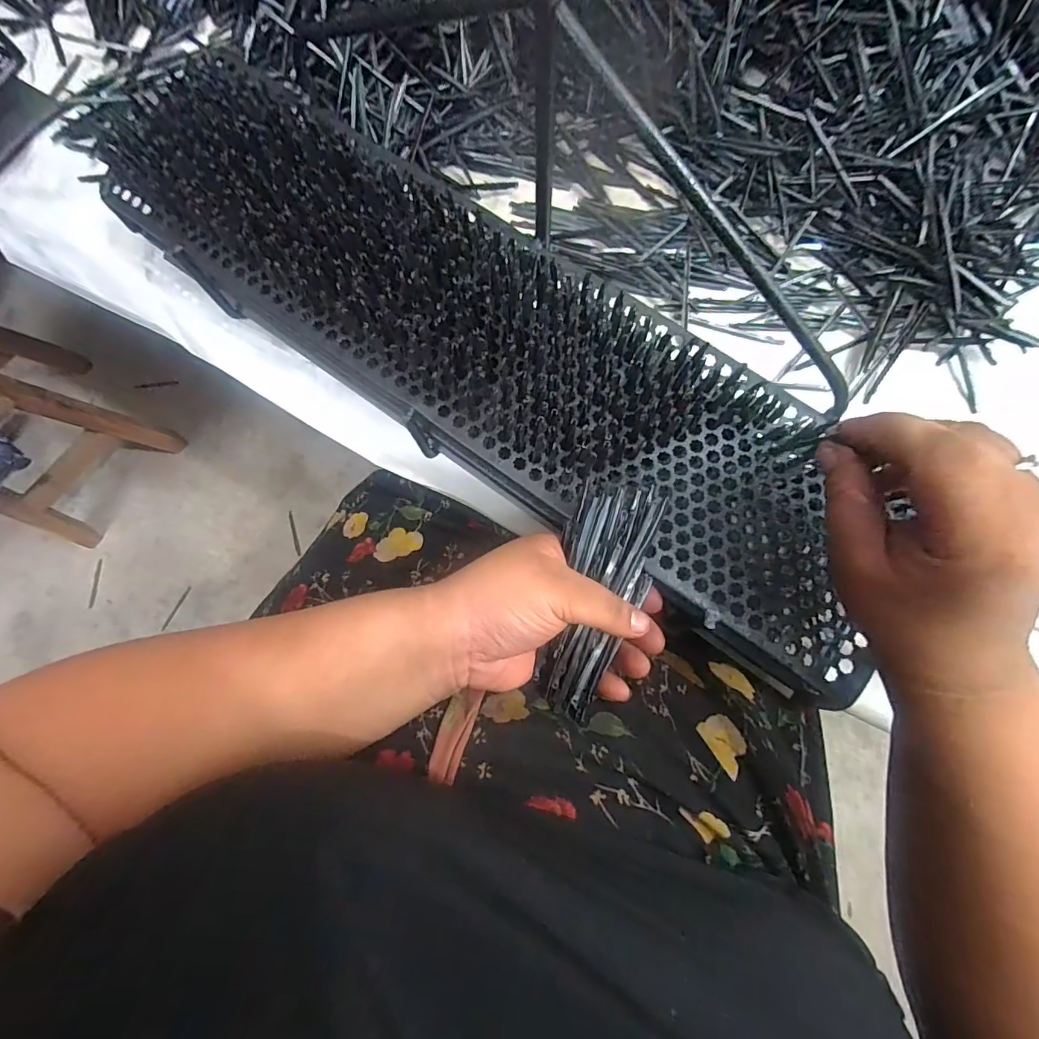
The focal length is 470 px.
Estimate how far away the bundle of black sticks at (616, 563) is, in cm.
27.8
